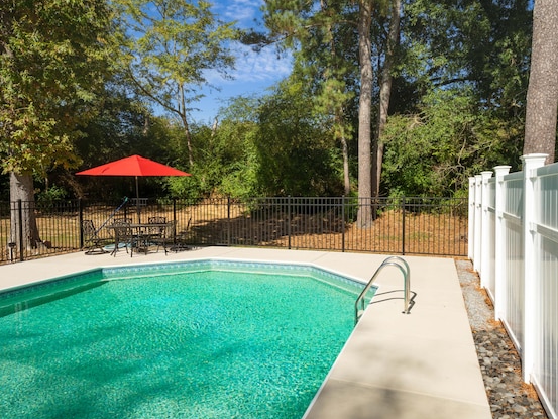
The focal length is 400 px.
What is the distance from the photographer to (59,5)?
8.86m

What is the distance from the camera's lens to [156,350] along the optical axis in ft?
16.2

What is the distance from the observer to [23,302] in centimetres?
686

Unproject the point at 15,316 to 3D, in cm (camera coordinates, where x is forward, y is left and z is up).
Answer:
(625, 407, -165)

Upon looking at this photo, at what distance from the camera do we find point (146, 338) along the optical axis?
209 inches

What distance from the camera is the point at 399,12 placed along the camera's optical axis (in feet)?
49.1

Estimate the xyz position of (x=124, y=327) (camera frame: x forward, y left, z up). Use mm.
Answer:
(5739, 2197, -1681)

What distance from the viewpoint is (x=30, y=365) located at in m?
4.50

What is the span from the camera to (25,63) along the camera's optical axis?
8.89m

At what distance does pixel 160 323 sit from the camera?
232 inches

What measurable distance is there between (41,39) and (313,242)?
8497mm

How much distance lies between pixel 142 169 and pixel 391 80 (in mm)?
10196

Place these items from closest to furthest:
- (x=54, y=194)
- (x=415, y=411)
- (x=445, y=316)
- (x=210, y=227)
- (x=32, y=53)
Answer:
(x=415, y=411), (x=445, y=316), (x=32, y=53), (x=210, y=227), (x=54, y=194)

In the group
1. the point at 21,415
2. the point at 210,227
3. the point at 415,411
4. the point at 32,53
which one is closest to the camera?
the point at 415,411

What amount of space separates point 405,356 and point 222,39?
68.4 ft

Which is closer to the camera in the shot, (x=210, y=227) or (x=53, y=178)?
(x=210, y=227)

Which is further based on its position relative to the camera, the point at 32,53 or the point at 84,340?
the point at 32,53

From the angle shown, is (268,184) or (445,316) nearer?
(445,316)

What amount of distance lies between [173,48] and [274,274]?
16.4 metres

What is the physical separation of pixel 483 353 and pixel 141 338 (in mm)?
4091

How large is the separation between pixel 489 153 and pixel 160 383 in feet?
44.5

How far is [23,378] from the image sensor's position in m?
4.20

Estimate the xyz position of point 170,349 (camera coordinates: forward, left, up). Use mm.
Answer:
(4969, 1344, -1731)
